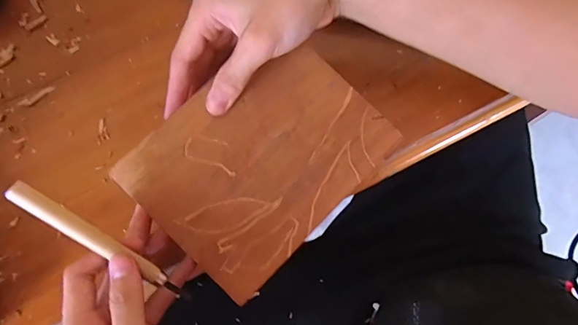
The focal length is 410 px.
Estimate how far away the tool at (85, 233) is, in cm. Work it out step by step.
Edges: (9, 187), (190, 298)
Physical span across the line of sight ~ 13.2 cm
Span in the image = sqrt((190 - 9)**2 + (298 - 187)**2) = 212 px
Depth = focal length * physical span / span in the image = 410 * 13.2 / 212 = 25.5 cm
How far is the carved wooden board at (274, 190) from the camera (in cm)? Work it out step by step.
Edges: (174, 239), (339, 73)
Physical span across the line of sight ~ 17.0 cm
Span in the image = sqrt((339 - 174)**2 + (239 - 73)**2) = 234 px
Depth = focal length * physical span / span in the image = 410 * 17.0 / 234 = 29.8 cm
